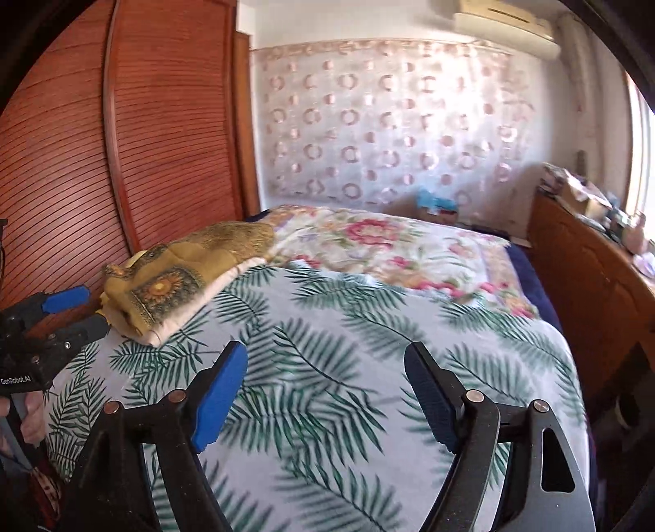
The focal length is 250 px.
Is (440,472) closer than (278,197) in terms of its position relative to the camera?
Yes

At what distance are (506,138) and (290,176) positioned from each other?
1.865 m

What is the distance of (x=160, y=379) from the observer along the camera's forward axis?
0.764ft

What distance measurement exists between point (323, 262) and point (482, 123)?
1614 millimetres

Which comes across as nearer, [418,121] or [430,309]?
[430,309]

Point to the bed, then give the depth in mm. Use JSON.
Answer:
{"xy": [300, 321], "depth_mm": 319}

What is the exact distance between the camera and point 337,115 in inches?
67.60

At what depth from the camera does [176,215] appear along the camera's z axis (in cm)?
97.4

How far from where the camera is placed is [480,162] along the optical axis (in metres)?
1.489

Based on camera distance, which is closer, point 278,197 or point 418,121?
point 418,121

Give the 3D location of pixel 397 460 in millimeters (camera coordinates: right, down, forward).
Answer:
(59, 152, 167)

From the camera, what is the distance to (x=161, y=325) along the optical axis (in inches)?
11.61

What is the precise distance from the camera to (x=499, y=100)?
45.91 inches

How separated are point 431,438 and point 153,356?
329 mm

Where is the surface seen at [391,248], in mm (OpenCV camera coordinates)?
(280, -132, 1060)

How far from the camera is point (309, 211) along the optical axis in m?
1.439

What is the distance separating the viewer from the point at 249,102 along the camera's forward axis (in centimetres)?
178.3

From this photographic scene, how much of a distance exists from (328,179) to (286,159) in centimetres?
43.7
